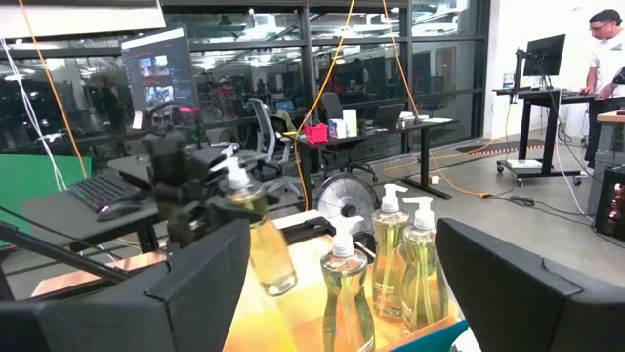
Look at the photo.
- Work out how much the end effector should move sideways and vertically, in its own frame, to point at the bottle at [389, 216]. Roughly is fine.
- The sideways and vertical offset from the gripper's axis to the bottle at [389, 216] is 11cm to the right and 20cm down.
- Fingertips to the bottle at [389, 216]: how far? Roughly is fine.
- Measured from the fingertips, the bottle at [389, 216] is 44cm away.
